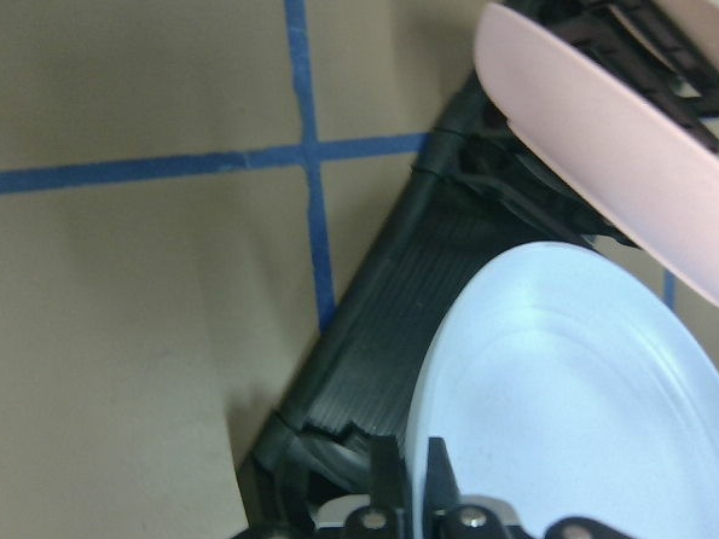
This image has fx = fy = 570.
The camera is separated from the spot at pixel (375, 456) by 0.14 metres.
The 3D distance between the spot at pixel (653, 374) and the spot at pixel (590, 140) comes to 0.10 metres.
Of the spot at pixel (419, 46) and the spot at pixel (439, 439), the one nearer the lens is the spot at pixel (439, 439).
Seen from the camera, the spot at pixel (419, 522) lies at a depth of 0.12 metres.
